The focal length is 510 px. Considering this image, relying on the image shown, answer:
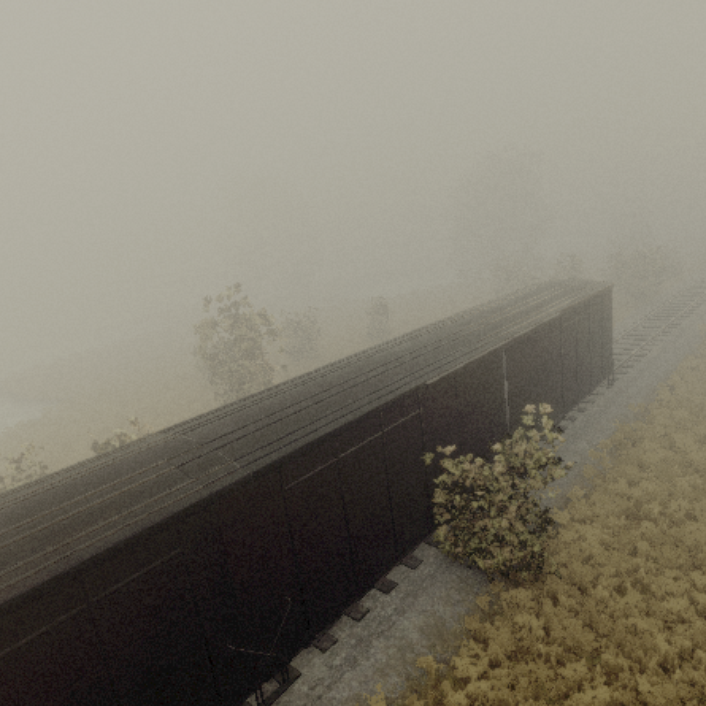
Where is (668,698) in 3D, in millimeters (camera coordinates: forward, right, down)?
(9143, 5555, 6111)

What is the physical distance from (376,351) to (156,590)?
835 centimetres

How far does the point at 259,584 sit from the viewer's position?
830 cm

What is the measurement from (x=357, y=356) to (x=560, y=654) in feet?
26.5

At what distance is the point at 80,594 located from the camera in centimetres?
620

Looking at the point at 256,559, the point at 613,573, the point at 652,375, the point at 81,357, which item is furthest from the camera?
the point at 81,357

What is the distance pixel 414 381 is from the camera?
1136 cm

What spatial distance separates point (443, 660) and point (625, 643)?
11.9 feet

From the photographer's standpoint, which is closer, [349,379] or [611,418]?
[349,379]

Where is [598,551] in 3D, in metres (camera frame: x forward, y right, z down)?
(12.99, 6.16, 5.00)

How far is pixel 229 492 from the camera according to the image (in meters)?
7.69

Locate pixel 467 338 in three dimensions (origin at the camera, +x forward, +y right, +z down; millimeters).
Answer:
(14082, 3115, -383)

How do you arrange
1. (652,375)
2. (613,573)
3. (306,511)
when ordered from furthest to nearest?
(652,375) → (613,573) → (306,511)

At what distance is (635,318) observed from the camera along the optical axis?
34744 millimetres

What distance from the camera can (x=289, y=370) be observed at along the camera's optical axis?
33.7 meters

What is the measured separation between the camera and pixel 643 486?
1530cm

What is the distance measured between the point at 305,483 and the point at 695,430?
1617 cm

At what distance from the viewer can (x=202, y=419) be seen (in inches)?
408

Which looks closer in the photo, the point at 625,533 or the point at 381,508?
the point at 381,508

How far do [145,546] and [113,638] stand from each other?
1.20m

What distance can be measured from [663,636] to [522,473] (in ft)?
12.8
